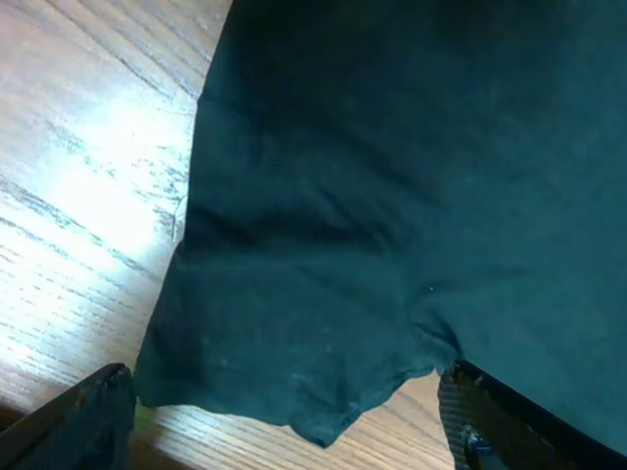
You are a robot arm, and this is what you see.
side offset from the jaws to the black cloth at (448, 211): right 7.8 centimetres
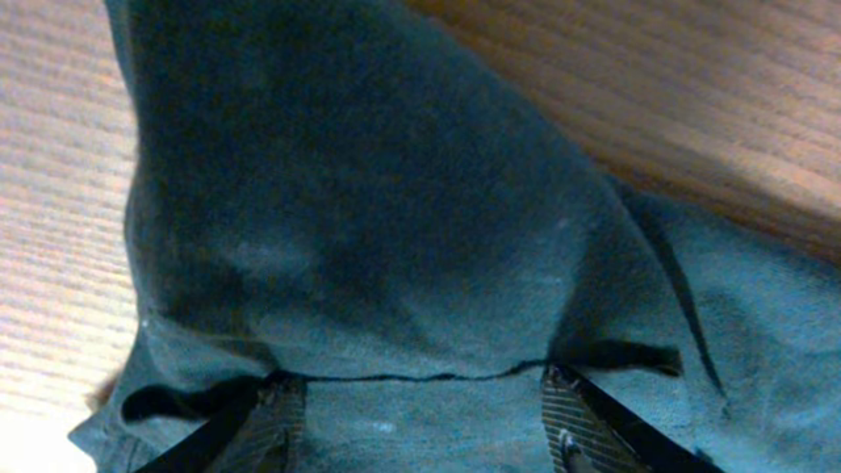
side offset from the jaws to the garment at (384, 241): left 0.7 centimetres
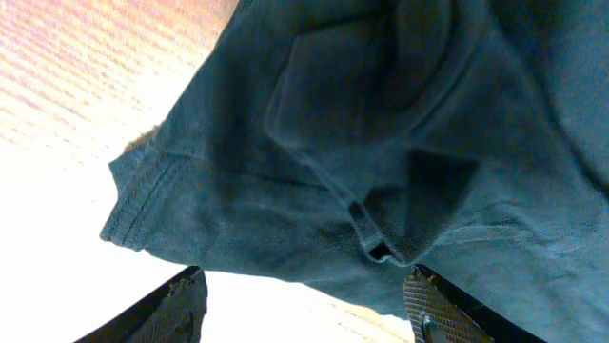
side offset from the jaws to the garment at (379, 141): right 2.8 centimetres
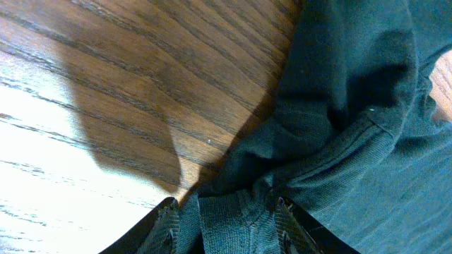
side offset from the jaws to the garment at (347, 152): right 5.5 centimetres
